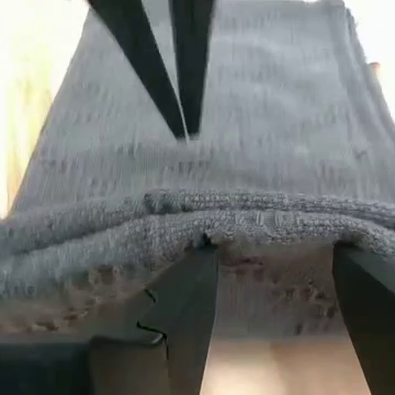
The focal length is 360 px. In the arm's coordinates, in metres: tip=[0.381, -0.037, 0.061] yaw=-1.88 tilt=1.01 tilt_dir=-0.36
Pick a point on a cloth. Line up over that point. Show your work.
Cloth: at (258, 237)
Going straight down, the gripper lands at: (282, 259)
Gap right in the picture ≈ -0.008 m
Gap up in the picture ≈ 0.005 m
Picture right, in the arm's axes = (cos(yaw), sin(yaw)) = (cos(-1.88), sin(-1.88)) = (-0.304, -0.953)
Picture up, in the arm's axes = (-sin(yaw), cos(yaw)) = (0.953, -0.304)
Move = gap right × picture right + gap up × picture up = -0.008 × (-0.304, -0.953) + 0.005 × (0.953, -0.304) = (0.007, 0.006) m
Goal = tip + move = (0.381, -0.037) + (0.007, 0.006) = (0.388, -0.031) m
Length of the move = √(0.007² + 0.006²) = 0.009 m
Lined up before moving (within 0.02 m)? 0.009 < 0.02, so yes
